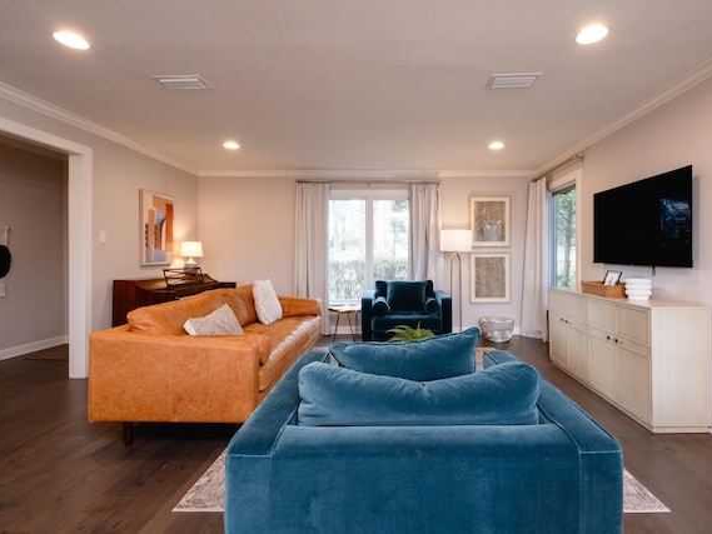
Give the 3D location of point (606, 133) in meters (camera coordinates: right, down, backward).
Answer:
(2.46, -1.32, -3.92)

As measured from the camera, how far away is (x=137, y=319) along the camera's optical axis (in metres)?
2.50

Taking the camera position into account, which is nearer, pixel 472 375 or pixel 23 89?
pixel 472 375

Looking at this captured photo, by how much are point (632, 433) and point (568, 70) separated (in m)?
2.47

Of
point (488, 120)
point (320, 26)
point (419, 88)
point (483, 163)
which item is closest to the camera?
point (320, 26)

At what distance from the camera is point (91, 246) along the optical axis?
12.7 feet

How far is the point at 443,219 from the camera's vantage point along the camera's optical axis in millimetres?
5874

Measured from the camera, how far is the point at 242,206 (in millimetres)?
5926

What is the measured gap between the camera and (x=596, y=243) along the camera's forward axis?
4.01 metres

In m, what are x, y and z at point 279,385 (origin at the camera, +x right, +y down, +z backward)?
(-0.28, 0.44, -1.46)

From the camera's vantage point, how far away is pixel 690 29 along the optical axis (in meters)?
2.23

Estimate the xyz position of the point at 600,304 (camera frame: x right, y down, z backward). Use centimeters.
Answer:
(200, 31, -327)

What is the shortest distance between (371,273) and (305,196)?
4.86ft

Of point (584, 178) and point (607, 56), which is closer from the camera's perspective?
point (607, 56)

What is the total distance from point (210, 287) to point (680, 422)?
483cm

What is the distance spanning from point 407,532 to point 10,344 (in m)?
5.47

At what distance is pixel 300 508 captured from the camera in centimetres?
97

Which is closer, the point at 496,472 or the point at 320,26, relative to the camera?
the point at 496,472

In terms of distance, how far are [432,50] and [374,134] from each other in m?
1.67

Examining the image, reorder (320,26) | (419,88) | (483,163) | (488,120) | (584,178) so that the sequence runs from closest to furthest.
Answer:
(320,26) → (419,88) → (488,120) → (584,178) → (483,163)

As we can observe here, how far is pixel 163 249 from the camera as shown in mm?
5042

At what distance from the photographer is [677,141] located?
116 inches

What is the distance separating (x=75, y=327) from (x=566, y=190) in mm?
5726
